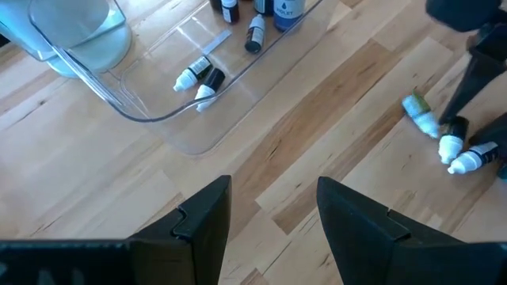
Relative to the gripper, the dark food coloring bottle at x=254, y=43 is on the left.
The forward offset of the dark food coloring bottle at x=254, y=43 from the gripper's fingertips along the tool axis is 221 mm.
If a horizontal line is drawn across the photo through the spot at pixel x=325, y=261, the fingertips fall above it.
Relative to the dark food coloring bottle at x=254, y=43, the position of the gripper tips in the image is lower.
